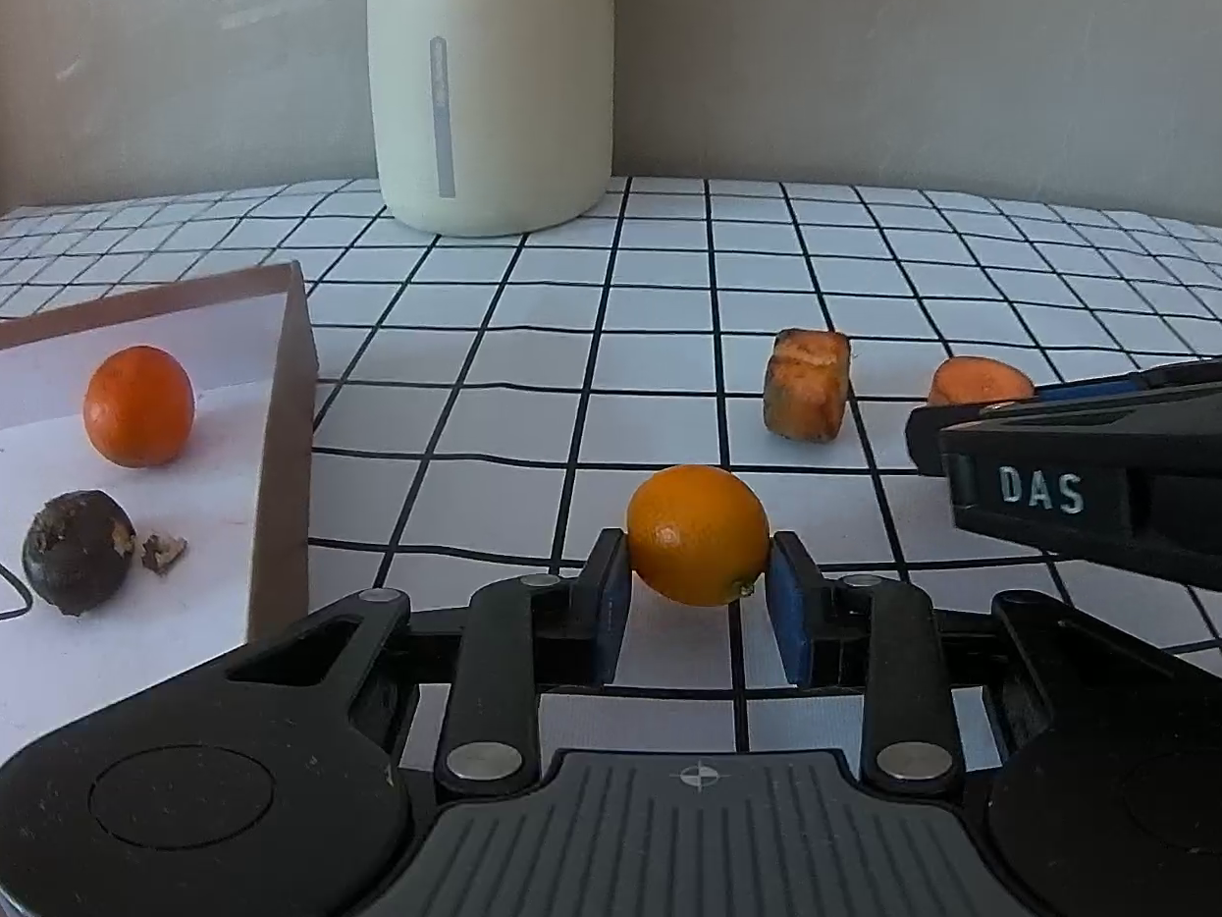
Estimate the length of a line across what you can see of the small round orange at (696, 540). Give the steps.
Actual size ≈ 2.9 cm
Endpoints: (689, 606), (704, 465)
Size in pixels = √((704 − 689)² + (606 − 465)²) = 142 px
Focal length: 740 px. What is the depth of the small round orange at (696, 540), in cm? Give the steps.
Depth = focal length × actual size ÷ size in pixels = 740 × 2.9 ÷ 142 = 15.1 cm
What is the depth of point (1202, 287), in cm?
37.1
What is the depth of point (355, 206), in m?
0.396
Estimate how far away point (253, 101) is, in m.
0.422
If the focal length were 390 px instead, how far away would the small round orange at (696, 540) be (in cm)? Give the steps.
Depth = focal length × actual size ÷ size in pixels = 390 × 2.9 ÷ 142 = 8.0 cm
